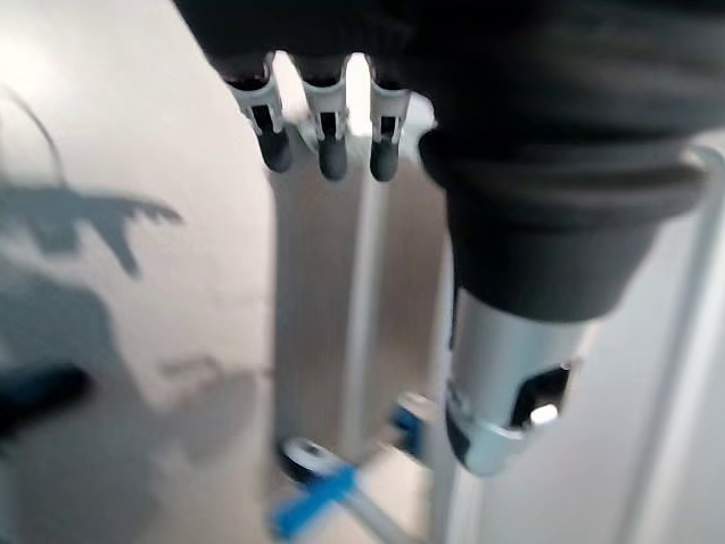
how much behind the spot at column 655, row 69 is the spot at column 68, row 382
Approximately 489 millimetres

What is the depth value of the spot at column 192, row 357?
Approximately 640 millimetres

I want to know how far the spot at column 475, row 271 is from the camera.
Approximately 72 millimetres

